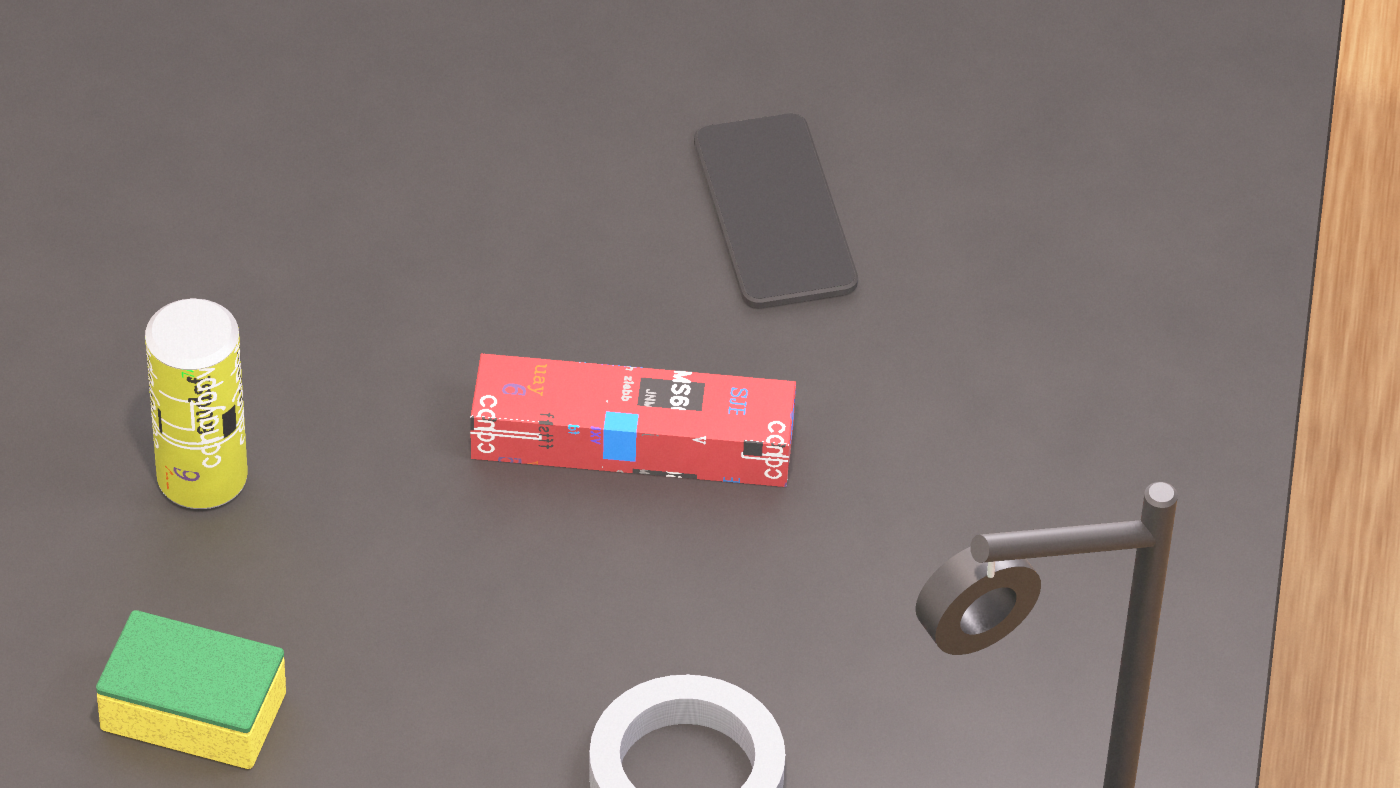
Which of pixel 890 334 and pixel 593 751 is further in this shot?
pixel 890 334

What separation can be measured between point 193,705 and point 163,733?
0.104ft

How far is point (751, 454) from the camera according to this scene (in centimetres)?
312.5

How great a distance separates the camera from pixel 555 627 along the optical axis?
3.075 meters

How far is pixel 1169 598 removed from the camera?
3.100 meters

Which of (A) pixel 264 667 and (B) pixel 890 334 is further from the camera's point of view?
(B) pixel 890 334

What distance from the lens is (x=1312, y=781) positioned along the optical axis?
3.806 metres

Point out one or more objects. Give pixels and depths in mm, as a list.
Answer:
- box (633, 420): 3125 mm
- phone (775, 210): 3276 mm

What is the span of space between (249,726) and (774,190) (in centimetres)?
53.1

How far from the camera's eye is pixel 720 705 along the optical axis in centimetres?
301.2

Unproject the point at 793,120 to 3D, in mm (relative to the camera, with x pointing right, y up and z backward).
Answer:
(58, 170, -3325)

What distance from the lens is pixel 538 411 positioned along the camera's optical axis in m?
3.127

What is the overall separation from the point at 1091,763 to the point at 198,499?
0.541m

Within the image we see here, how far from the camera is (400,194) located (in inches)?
129.45

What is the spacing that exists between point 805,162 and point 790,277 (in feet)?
0.313

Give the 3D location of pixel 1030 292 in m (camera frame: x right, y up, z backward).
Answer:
(0.201, 0.062, -3.249)

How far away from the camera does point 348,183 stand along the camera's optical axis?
10.804ft

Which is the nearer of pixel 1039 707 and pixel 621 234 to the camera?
pixel 1039 707
